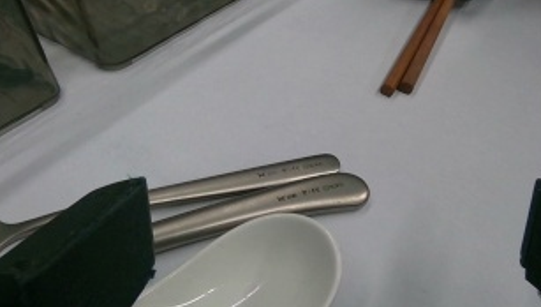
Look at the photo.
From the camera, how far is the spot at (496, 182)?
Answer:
Around 172 millimetres.
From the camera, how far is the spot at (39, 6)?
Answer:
Around 213 millimetres.
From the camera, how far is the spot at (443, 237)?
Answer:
Around 151 millimetres.
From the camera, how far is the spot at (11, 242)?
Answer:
Around 144 millimetres.
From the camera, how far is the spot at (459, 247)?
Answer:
Around 148 millimetres.
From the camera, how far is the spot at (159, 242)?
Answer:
Around 143 millimetres.
